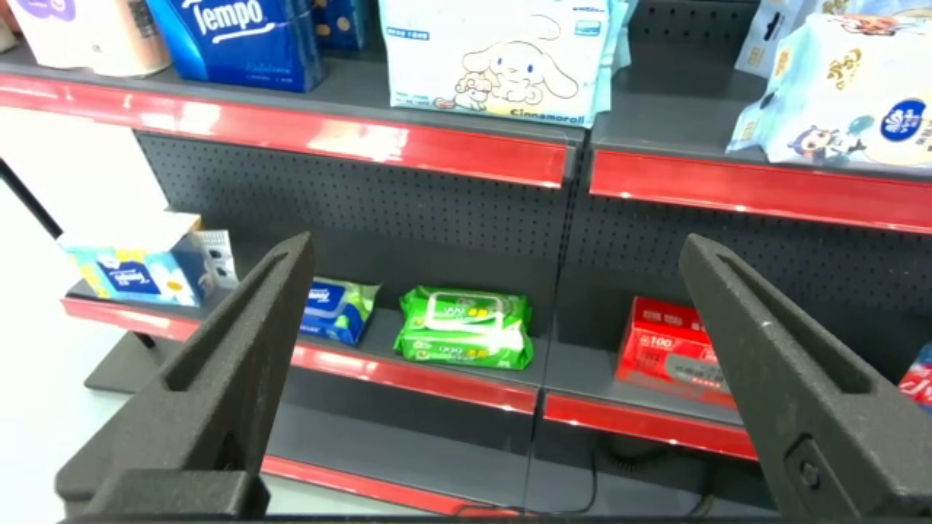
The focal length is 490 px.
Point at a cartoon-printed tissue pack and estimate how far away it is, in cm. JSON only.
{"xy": [140, 262], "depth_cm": 74.0}
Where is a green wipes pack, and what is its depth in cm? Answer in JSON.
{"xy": [463, 328], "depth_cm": 70.6}
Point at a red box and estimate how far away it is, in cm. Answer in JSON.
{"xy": [667, 361], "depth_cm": 67.5}
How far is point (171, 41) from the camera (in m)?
0.505
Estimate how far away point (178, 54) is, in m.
0.513
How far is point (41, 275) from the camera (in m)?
1.399
